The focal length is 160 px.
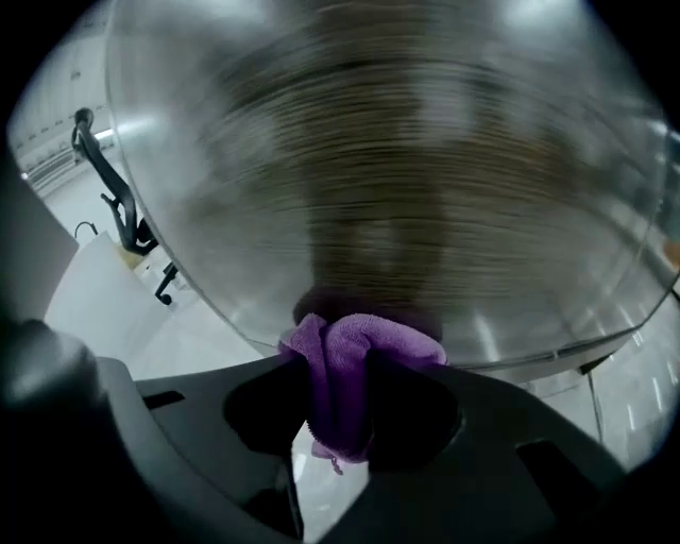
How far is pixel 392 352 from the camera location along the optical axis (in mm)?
89

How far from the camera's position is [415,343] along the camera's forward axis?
3.51 inches

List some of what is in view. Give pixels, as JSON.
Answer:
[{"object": "purple cloth", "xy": [351, 367]}, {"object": "wood-grain cabinet door", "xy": [403, 181]}]
